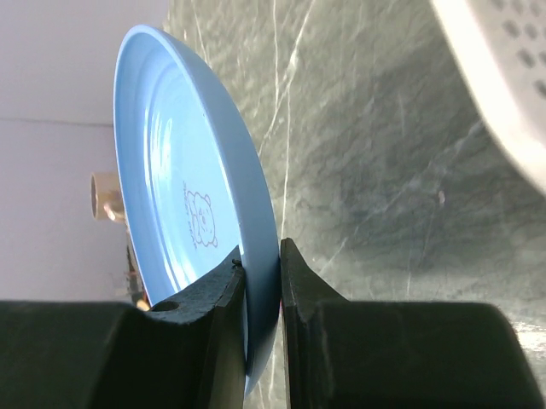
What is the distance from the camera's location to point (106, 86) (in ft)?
2.583

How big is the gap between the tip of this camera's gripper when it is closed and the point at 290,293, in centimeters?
6.6

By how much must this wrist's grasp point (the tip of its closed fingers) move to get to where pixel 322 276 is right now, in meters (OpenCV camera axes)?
(0.042, 0.045, 0.138)

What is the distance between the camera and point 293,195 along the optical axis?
0.314 m

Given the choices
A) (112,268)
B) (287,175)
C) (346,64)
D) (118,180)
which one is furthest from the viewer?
(112,268)

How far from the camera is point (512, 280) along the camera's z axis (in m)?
0.170

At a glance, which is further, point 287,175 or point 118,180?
point 118,180

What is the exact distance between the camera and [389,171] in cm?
22.8

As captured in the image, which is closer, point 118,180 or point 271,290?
point 271,290

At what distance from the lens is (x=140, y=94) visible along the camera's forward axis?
21.1 cm

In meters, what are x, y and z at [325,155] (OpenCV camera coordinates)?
(0.038, -0.039, 0.277)

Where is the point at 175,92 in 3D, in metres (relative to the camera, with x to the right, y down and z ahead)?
(-0.059, -0.063, 0.189)

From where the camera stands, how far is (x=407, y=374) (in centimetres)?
3.0

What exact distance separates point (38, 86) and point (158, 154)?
2.343 ft

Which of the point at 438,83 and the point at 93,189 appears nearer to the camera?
the point at 438,83

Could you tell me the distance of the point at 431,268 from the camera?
0.206 metres

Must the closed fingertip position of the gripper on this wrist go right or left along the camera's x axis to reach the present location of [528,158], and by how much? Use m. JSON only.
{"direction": "right", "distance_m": 0.073}

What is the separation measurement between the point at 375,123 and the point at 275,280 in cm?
16.0

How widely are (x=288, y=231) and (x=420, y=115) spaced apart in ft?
0.532

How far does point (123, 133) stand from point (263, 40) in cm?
18.5

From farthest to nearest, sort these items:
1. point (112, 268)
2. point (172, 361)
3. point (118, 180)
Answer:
point (112, 268) > point (118, 180) > point (172, 361)

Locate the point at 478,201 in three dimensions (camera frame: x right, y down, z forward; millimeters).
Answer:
(109, -1, 182)

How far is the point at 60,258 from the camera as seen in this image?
0.808 metres

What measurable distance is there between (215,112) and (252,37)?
0.951 feet

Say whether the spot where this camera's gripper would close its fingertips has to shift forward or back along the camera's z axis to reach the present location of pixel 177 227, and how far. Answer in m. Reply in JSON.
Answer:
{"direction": "forward", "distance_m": 0.089}

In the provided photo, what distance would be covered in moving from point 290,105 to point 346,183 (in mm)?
102

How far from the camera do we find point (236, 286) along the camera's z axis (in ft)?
0.294
